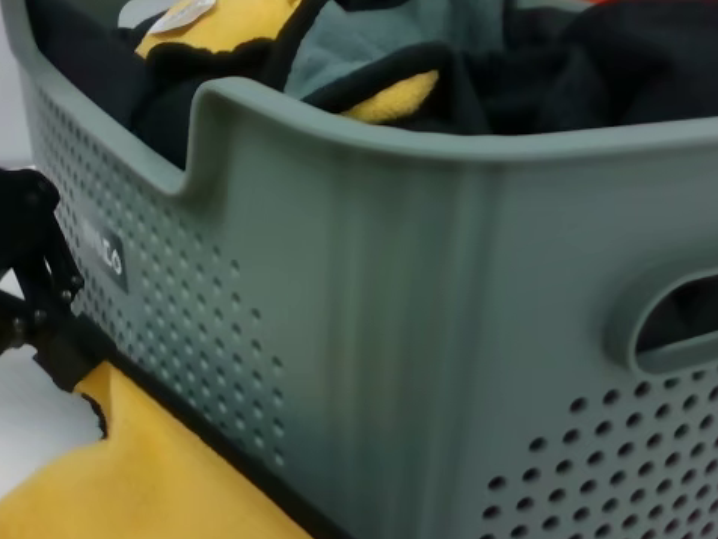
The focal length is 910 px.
Estimate the camera's range to pixel (26, 434). Reply in plain English.

The distance from the camera to pixel (26, 434) is 415 millimetres.

When you look at this photo, can you tell me which of the two, pixel (210, 32) or pixel (478, 260), is positioned farther away from the camera that took it? Reply in plain English.

Between pixel (210, 32) and pixel (478, 260), the greater distance from the camera belongs to pixel (210, 32).

distance from camera to pixel (688, 210)? Reply in plain English.

The distance from the camera to pixel (688, 210) is 207 millimetres.

nearer the camera? pixel (643, 349) or pixel (35, 15)
Reply in plain English.

Of pixel (643, 349) and pixel (35, 15), the lower depth value goes to pixel (643, 349).

How far off is pixel (640, 194) from whoever took this picture? Reply in plain English.

As far as I can tell, pixel (640, 194) is 198 millimetres from the camera.

how far apart pixel (210, 32) and pixel (478, 260)
Reply in plain English.

The segment joining pixel (210, 32) and pixel (478, 260) has a length of 234 millimetres.

